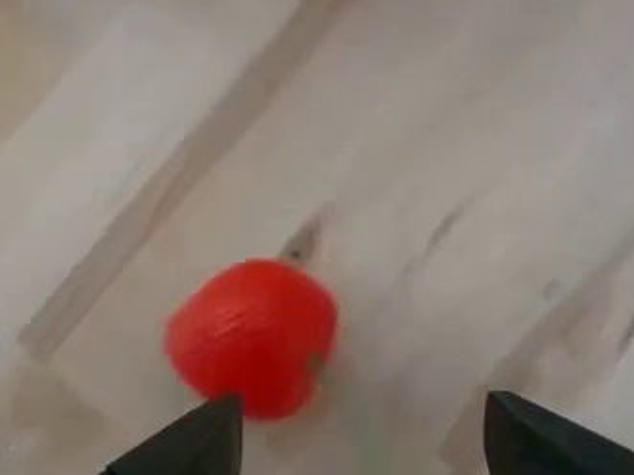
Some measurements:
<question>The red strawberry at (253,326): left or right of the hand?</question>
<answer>left</answer>
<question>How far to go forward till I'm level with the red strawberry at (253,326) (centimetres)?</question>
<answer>~3.7 centimetres</answer>
